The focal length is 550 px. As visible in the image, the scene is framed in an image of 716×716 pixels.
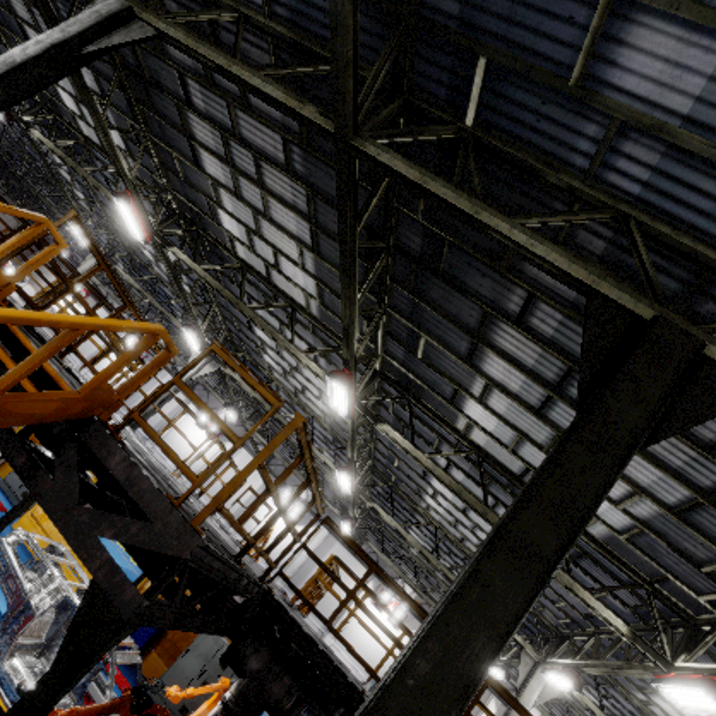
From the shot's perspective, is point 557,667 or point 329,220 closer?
point 329,220

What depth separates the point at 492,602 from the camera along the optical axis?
12.3 ft

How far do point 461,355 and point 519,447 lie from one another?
240 centimetres

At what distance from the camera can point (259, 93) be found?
251 inches

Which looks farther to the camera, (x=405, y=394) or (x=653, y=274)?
(x=405, y=394)

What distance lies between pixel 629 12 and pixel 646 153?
1.25 metres

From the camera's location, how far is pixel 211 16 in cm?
714

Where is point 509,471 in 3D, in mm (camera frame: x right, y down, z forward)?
(3156, 2333, 12072)

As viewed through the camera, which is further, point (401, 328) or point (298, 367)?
point (298, 367)

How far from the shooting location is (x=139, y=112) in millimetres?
12182

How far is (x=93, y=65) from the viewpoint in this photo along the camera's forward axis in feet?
40.8

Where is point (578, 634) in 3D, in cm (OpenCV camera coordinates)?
(597, 748, 1625)

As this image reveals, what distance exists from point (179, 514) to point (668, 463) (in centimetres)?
680

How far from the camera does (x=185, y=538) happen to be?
4675 millimetres

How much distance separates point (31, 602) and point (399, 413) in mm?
8738

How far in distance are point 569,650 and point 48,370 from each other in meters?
16.2

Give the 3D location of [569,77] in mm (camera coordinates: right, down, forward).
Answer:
(1942, -2602, 4964)

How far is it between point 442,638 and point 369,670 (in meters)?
4.85

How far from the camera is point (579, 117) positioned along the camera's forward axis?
5.19 meters

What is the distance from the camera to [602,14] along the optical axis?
170 inches

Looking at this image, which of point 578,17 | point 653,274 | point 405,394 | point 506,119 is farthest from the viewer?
point 405,394

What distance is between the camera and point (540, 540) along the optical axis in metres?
3.92

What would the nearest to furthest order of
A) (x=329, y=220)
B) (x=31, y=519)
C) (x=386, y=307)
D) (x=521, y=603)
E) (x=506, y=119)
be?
(x=521, y=603), (x=506, y=119), (x=329, y=220), (x=386, y=307), (x=31, y=519)
